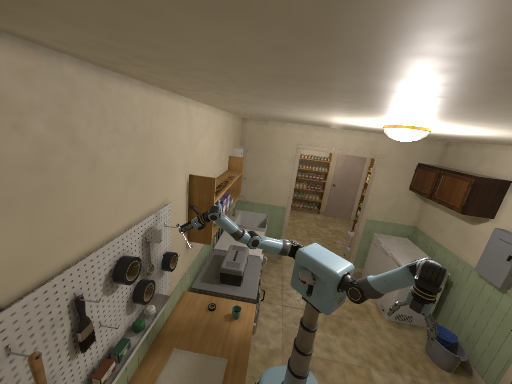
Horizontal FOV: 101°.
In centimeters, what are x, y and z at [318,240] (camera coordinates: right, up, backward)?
(139.8, -108.5, -471.3)

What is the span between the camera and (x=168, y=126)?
1162 millimetres

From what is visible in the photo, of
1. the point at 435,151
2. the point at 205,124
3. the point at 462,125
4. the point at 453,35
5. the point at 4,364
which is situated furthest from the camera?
the point at 435,151

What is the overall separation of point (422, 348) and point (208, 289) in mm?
2638

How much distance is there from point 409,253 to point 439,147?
159.7 centimetres

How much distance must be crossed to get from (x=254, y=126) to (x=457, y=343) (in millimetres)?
3620

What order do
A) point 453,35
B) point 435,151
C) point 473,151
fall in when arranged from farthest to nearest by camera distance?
1. point 435,151
2. point 473,151
3. point 453,35

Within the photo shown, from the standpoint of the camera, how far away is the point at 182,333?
141.5 cm

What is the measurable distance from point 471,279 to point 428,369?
3.572 ft

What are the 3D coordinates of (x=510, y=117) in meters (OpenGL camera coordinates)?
(0.850, 0.249, -0.704)

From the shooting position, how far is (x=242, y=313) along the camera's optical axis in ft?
5.319

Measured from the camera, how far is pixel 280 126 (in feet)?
10.563

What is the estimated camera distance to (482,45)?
266mm

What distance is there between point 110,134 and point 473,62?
3.200ft

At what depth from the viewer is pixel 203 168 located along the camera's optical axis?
1.824 metres

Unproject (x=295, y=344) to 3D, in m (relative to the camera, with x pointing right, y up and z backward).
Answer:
(0.285, -1.099, -1.519)

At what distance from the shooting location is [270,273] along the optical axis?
3438 mm

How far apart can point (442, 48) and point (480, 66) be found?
0.350 ft

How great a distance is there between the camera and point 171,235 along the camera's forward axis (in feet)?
4.571

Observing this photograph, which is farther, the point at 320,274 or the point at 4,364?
the point at 320,274

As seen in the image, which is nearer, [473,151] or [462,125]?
[462,125]

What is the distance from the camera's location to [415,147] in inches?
121.54
